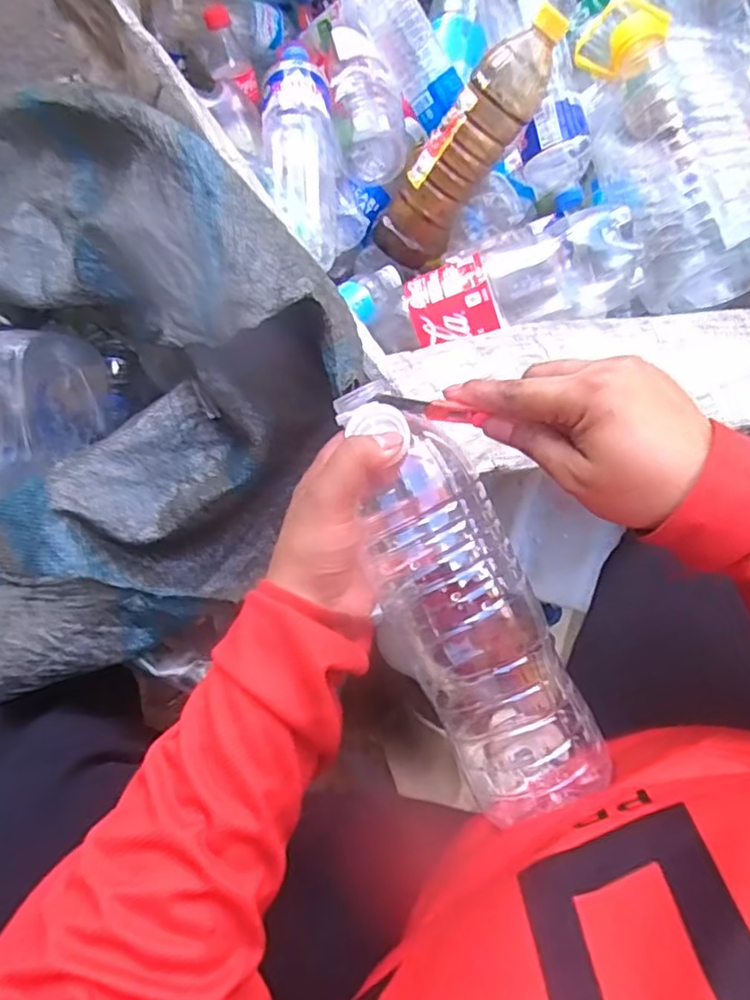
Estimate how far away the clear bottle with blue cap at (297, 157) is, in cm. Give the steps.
Endpoints: (288, 46), (323, 268)
Physical size ≈ 23.4 cm
Size in the image = √((323 - 288)² + (268 - 46)²) = 225 px
Focal length ≈ 640 px
Distance = focal length · physical size / size in the image = 640 · 23.4 / 225 = 66.6 cm
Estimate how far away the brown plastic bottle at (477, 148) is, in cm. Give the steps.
Endpoints: (555, 6), (391, 260)
Physical size ≈ 32.0 cm
Size in the image = √((555 - 391)² + (260 - 6)²) = 302 px
Distance = focal length · physical size / size in the image = 640 · 32.0 / 302 = 67.8 cm
